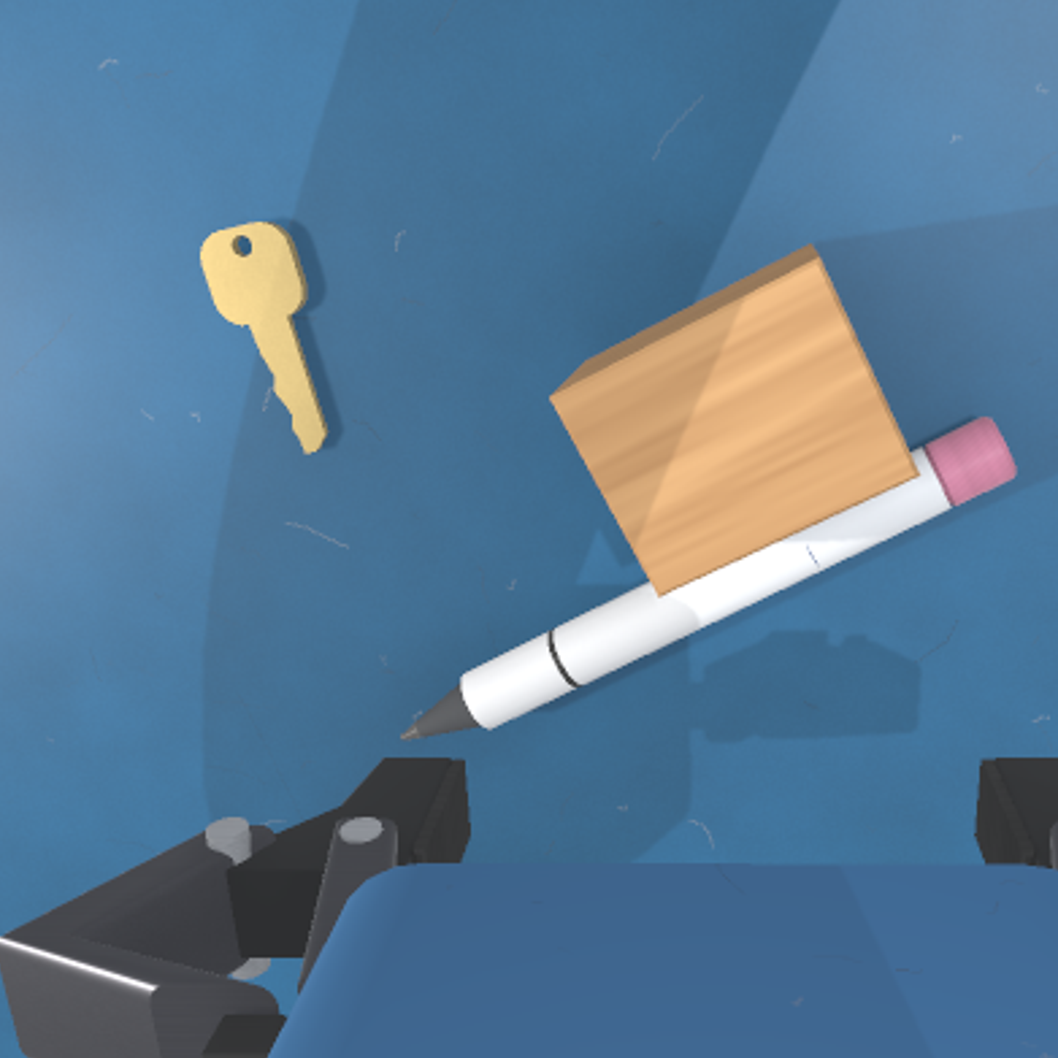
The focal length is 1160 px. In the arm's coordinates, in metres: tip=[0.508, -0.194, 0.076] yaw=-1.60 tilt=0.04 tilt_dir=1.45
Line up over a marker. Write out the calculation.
Marker: pixel (667, 618)
Going straight down, the gripper lands at: (737, 587)
Error right in the picture ≈ -0.014 m
Error up in the picture ≈ -0.006 m
Picture right, in the arm's axes = (cos(yaw), sin(yaw)) = (cos(-1.60), sin(-1.60)) = (-0.029, -1.000)
Picture up, in the arm's axes = (-sin(yaw), cos(yaw)) = (1.000, -0.029)
Move = error right × picture right + error up × picture up = -0.014 × (-0.029, -1.000) + (-0.006) × (1.000, -0.029) = (-0.006, 0.014) m
Goal = tip + move = (0.508, -0.194) + (-0.006, 0.014) = (0.502, -0.180) m
Length of the move = √((-0.006)² + 0.014²) = 0.015 m
Lined up before the move (within 0.02 m)? 0.015 < 0.02, so yes
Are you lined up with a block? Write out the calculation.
Block: pixel (734, 423)
Going straight down, the gripper lands at: (737, 587)
Error right in the picture ≈ 0.000 m
Error up in the picture ≈ 0.038 m
Picture right, in the arm's axes = (cos(yaw), sin(yaw)) = (cos(-1.60), sin(-1.60)) = (-0.029, -1.000)
Picture up, in the arm's axes = (-sin(yaw), cos(yaw)) = (1.000, -0.029)
Move = error right × picture right + error up × picture up = 0.000 × (-0.029, -1.000) + 0.038 × (1.000, -0.029) = (0.038, -0.001) m
Goal = tip + move = (0.508, -0.194) + (0.038, -0.001) = (0.546, -0.195) m
Length of the move = √(0.038² + (-0.001)²) = 0.038 m
Lined up (within 0.02 m)? 0.038 ≥ 0.02, so no
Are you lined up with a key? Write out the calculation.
Key: pixel (269, 312)
Going straight down, the gripper lands at: (737, 587)
Error right in the picture ≈ -0.092 m
Error up in the picture ≈ 0.052 m
Picture right, in the arm's axes = (cos(yaw), sin(yaw)) = (cos(-1.60), sin(-1.60)) = (-0.029, -1.000)
Picture up, in the arm's axes = (-sin(yaw), cos(yaw)) = (1.000, -0.029)
Move = error right × picture right + error up × picture up = -0.092 × (-0.029, -1.000) + 0.052 × (1.000, -0.029) = (0.055, 0.090) m
Goal = tip + move = (0.508, -0.194) + (0.055, 0.090) = (0.563, -0.104) m
Length of the move = √(0.055² + 0.090²) = 0.105 m
Lined up (within 0.02 m)? 0.105 ≥ 0.02, so no
